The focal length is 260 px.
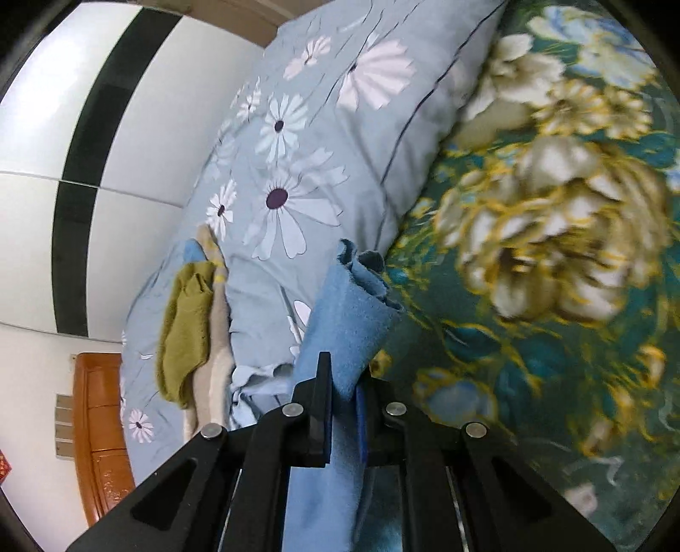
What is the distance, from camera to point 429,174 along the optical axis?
0.778ft

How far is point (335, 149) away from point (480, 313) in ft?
0.720

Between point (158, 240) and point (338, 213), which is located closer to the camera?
point (338, 213)

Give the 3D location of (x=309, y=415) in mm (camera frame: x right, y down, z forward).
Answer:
(-9, 40, 75)

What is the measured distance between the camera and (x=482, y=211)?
0.198 meters

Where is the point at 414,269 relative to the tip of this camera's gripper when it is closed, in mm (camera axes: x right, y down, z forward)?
(71, -56, 115)

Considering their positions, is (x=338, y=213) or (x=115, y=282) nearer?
(x=338, y=213)

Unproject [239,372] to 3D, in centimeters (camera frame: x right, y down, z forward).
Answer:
(-15.1, 12.4, 36.1)

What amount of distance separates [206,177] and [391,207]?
79.1 cm

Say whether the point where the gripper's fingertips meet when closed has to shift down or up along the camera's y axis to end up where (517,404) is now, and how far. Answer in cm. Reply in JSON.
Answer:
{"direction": "down", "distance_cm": 5.7}

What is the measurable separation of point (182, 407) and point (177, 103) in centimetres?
135.5

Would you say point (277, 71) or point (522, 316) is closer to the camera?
point (522, 316)

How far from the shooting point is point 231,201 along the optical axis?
0.535 meters

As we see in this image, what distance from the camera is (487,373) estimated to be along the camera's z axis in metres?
0.183

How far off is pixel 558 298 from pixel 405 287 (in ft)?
0.475

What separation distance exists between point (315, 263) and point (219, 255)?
35.0 centimetres

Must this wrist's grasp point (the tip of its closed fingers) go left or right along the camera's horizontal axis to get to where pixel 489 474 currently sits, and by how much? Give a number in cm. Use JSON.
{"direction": "right", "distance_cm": 3.5}

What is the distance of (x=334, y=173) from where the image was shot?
0.838ft

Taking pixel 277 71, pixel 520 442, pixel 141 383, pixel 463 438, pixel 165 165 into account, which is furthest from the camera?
pixel 165 165

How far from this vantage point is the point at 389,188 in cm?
23.2

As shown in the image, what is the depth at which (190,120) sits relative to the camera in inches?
38.32

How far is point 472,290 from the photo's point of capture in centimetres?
20.1

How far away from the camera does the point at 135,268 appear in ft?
3.960

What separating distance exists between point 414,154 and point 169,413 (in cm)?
102.5

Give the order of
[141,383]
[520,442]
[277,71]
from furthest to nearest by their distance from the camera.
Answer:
1. [141,383]
2. [277,71]
3. [520,442]

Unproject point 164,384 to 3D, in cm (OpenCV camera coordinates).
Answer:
(-39.5, 21.3, 46.7)

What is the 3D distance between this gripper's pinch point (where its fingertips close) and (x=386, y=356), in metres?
0.140
